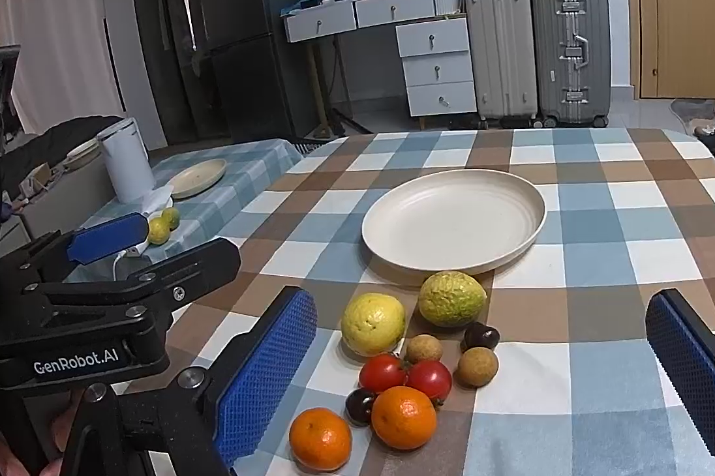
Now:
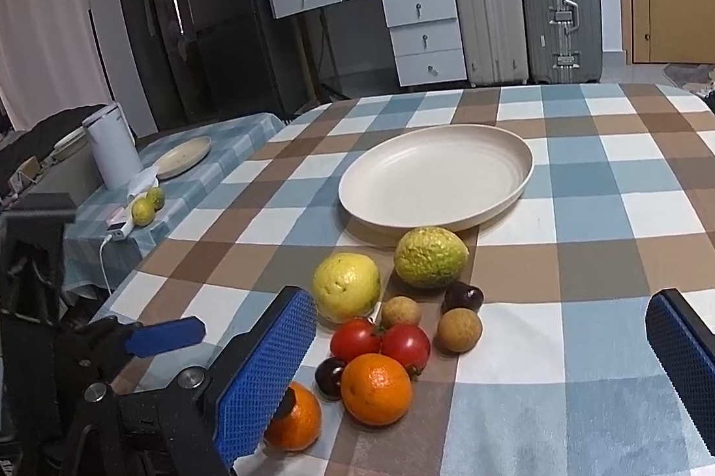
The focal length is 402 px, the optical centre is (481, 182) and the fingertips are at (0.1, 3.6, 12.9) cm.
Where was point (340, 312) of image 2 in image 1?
[369, 348]
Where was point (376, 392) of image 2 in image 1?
[406, 421]
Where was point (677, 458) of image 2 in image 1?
out of view
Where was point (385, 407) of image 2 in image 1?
[414, 434]
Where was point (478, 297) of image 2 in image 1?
[495, 337]
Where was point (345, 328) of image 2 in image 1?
[374, 362]
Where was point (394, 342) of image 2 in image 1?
[419, 376]
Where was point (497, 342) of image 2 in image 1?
[511, 377]
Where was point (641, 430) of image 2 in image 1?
[638, 456]
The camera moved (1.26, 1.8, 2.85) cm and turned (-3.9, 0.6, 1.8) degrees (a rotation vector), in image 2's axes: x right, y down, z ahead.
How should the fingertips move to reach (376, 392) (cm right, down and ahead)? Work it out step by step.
Match in image 1: (406, 421)
Lens distortion: too large to triangulate
Estimated depth ≈ 18.1 cm
Right of the camera ≈ -5.4 cm
Down from the camera ≈ 10.8 cm
Offset = (right, down, depth) - fingertips = (-5.4, 10.8, 18.1) - (0.1, 3.6, 12.9) = (-5.5, 7.2, 5.2) cm
Between the fingers? no
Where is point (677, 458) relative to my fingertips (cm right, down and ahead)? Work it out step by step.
Match in image 1: out of view, so can't triangulate
Estimated depth ≈ 15.4 cm
Right of the camera ≈ 10.3 cm
Down from the camera ≈ 14.5 cm
Offset = (right, down, depth) - fingertips = (10.3, 14.5, 15.4) - (0.1, 3.6, 12.9) = (10.2, 10.9, 2.5) cm
Between the fingers? no
